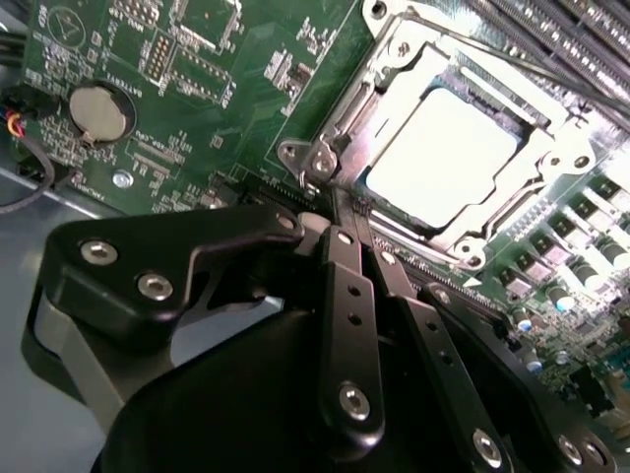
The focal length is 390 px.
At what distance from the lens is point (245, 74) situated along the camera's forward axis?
5.28 inches

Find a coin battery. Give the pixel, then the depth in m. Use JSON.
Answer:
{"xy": [97, 109], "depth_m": 0.137}

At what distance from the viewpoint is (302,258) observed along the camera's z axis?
10.9 centimetres

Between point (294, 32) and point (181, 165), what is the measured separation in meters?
0.07

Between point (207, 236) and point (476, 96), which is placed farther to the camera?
point (476, 96)

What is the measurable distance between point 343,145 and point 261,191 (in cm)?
3.6

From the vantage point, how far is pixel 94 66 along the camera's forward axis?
0.14m

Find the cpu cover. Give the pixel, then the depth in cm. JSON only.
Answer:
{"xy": [374, 98], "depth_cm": 13.0}

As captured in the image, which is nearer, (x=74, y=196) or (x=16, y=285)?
(x=16, y=285)

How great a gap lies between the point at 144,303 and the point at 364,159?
97mm

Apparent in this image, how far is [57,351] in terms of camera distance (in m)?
0.07

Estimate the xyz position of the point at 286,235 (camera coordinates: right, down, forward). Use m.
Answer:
(-0.007, 0.000, 0.105)

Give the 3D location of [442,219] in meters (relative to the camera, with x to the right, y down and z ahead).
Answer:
(0.051, -0.006, 0.153)

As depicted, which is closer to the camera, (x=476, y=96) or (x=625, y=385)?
(x=476, y=96)

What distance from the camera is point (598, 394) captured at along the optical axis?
19.4 cm

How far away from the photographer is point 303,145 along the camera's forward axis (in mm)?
146

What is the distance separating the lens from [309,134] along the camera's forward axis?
0.475 ft

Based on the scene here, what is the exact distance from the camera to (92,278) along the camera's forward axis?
0.07m

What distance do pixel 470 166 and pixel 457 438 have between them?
0.333 ft
